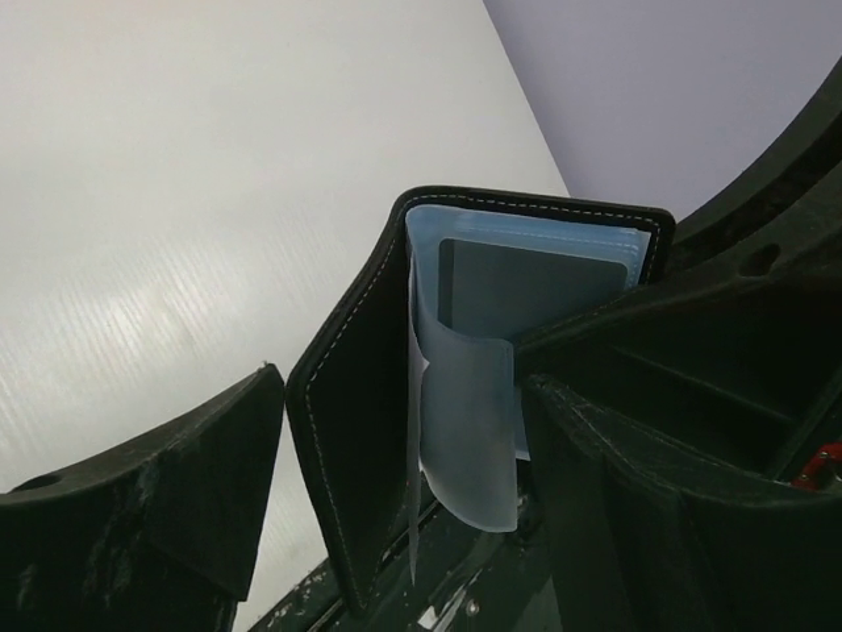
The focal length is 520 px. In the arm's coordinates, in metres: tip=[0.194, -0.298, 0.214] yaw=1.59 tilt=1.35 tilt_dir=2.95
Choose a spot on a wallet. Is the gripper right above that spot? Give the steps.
Wallet: at (404, 381)
Going straight down, the gripper lands at: (401, 387)
Offset right in the image ≈ 0.003 m
Offset up in the image ≈ 0.003 m
Image right, in the arm's axes = (cos(yaw), sin(yaw)) = (cos(1.59), sin(1.59)) = (-0.019, 1.000)
Image up, in the arm's axes = (-sin(yaw), cos(yaw)) = (-1.000, -0.019)
Move = offset right × image right + offset up × image up = 0.003 × (-0.019, 1.000) + 0.003 × (-1.000, -0.019) = (-0.003, 0.003) m
New position = tip + move = (0.194, -0.298) + (-0.003, 0.003) = (0.191, -0.295) m
Length of the move = √((-0.003)² + 0.003²) = 0.004 m
Lined up (within 0.02 m)? 0.004 < 0.02, so yes
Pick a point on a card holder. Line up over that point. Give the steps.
Card holder: at (349, 407)
Going straight down, the gripper lands at: (401, 387)
Offset right in the image ≈ -0.024 m
Offset up in the image ≈ -0.012 m
Image right, in the arm's axes = (cos(yaw), sin(yaw)) = (cos(1.59), sin(1.59)) = (-0.019, 1.000)
Image up, in the arm's axes = (-sin(yaw), cos(yaw)) = (-1.000, -0.019)
Move = offset right × image right + offset up × image up = -0.024 × (-0.019, 1.000) + (-0.012) × (-1.000, -0.019) = (0.012, -0.024) m
New position = tip + move = (0.194, -0.298) + (0.012, -0.024) = (0.206, -0.322) m
Length of the move = √(0.012² + (-0.024)²) = 0.027 m
Lined up already (within 0.02 m)? 0.027 ≥ 0.02, so no
